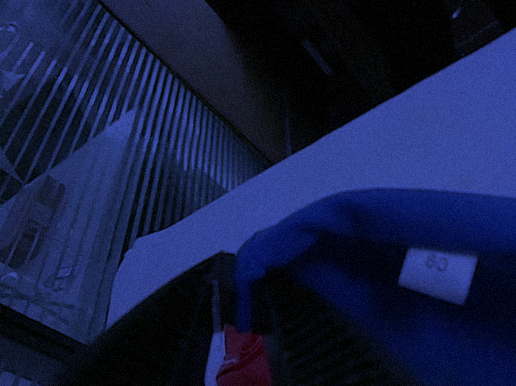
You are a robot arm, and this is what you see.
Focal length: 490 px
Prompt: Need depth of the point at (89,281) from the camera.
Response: about 31.3 inches

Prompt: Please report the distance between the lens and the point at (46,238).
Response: about 30.3 inches

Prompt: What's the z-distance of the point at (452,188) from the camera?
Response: about 17.9 inches

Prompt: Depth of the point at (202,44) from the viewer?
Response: about 55.8 inches

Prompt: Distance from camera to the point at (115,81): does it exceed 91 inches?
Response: no

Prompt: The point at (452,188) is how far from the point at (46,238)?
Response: about 23.6 inches

